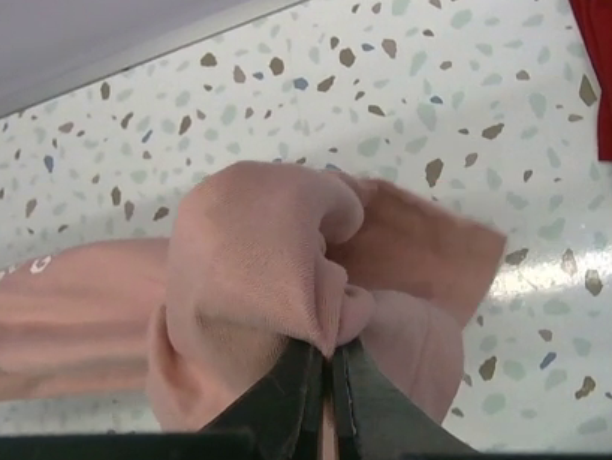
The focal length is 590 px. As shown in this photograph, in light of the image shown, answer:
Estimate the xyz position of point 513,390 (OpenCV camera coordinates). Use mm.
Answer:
(165, 127, 452)

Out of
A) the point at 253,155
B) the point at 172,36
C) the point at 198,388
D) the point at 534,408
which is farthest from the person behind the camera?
the point at 172,36

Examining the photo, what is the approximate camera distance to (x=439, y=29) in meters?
0.52

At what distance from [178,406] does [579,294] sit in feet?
1.25

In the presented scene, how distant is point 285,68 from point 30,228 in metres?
0.33

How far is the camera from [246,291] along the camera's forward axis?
124 mm

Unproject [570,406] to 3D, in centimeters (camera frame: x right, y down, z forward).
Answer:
(20.3, 13.5, 43.4)

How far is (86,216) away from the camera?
2.087 feet

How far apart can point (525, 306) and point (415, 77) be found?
22.0 centimetres

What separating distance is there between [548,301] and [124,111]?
1.516ft

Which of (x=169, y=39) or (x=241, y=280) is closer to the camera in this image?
(x=241, y=280)

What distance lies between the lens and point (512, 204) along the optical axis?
0.48 m

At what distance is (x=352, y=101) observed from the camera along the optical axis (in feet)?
1.78

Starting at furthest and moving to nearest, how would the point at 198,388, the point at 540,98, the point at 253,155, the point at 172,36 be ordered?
the point at 172,36 > the point at 253,155 > the point at 540,98 > the point at 198,388

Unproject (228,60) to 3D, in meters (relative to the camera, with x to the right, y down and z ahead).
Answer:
(-0.077, -0.168, 0.600)

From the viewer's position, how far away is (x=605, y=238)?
44.5 centimetres

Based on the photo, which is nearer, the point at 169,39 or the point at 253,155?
the point at 253,155

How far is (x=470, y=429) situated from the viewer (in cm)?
45.9

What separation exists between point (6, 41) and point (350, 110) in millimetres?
364

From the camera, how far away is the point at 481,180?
1.601ft

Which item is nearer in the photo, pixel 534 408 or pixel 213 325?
pixel 213 325

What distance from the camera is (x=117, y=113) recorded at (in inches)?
25.28

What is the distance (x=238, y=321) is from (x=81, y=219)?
557 mm
